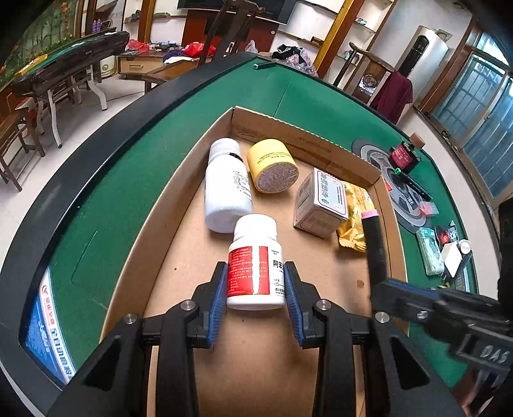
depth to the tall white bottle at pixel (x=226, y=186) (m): 0.128
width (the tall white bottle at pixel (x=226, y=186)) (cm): 3.2
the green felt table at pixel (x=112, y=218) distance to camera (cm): 13.0
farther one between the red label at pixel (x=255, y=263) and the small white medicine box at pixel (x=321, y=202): small white medicine box
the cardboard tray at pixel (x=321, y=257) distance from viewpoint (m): 0.161
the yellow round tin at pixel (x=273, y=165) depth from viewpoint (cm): 15.2
